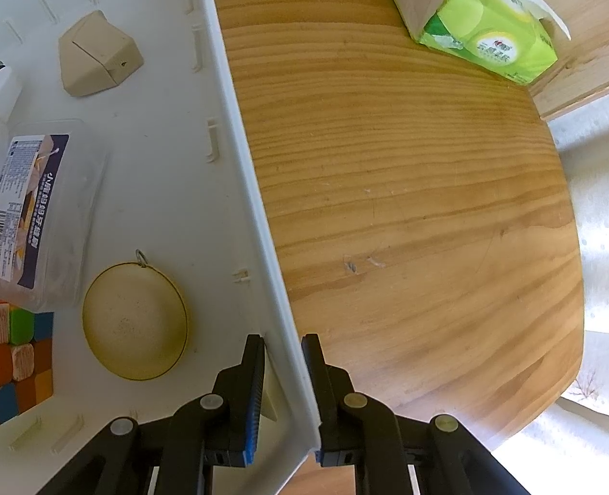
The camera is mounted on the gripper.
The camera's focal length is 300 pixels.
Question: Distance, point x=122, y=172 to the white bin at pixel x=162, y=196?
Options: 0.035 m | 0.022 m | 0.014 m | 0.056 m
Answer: 0.035 m

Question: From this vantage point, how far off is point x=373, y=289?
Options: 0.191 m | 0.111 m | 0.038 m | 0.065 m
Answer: 0.191 m

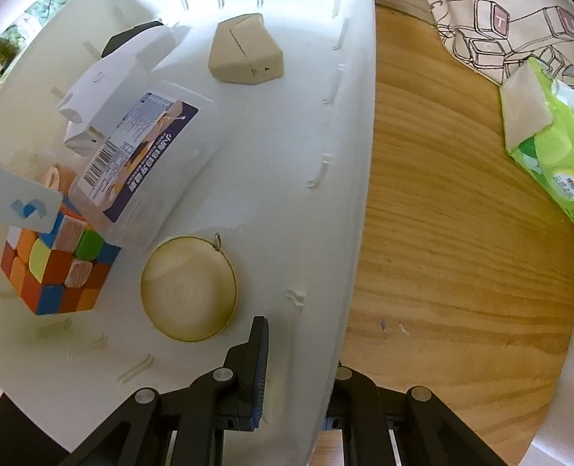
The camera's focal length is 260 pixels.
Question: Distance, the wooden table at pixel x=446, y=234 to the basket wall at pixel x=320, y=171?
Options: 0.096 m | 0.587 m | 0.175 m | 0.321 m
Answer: 0.096 m

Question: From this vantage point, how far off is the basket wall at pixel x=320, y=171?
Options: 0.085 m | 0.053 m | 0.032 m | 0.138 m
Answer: 0.138 m

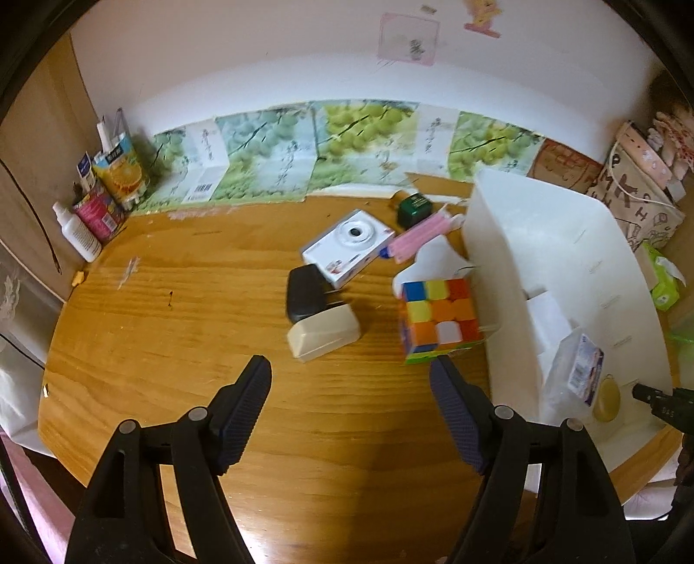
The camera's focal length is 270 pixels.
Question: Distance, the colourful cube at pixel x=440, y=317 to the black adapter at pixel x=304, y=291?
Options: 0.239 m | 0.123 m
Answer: 0.123 m

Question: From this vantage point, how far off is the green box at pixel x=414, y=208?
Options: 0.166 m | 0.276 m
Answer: 0.276 m

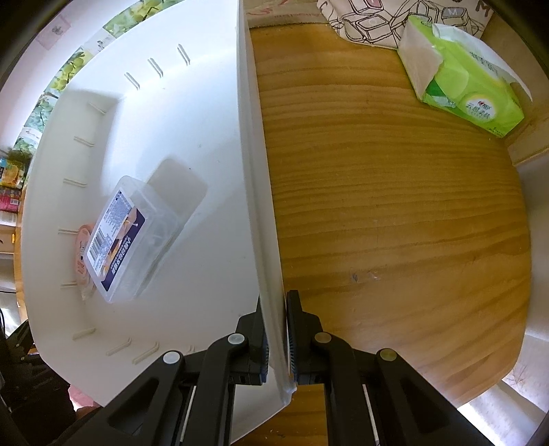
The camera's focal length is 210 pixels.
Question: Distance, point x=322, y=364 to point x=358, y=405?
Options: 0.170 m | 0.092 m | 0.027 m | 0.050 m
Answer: 0.027 m

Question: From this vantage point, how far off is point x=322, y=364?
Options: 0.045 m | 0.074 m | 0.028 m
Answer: 0.074 m

